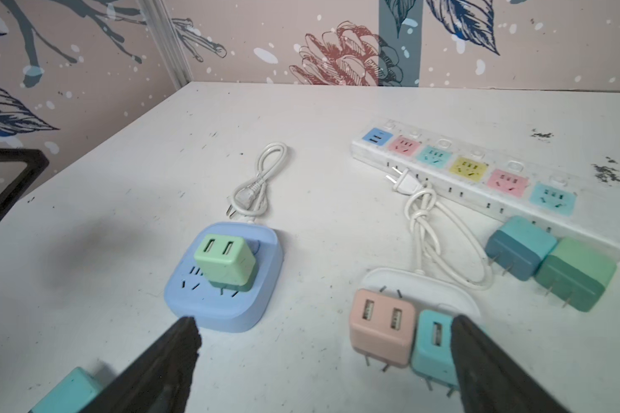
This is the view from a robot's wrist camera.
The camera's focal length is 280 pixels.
Which way would a fan aimed from the green plug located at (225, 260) at the long white power strip push the air, right or left as seen by the camera?
=> right
With left and right reversed by mistake, which of the green plug or the blue socket block located at (519, 248) would be picked as 'the one on the right'?
=> the green plug
If the robot kept only the right half of the image, would the long white power strip still be visible?
=> yes
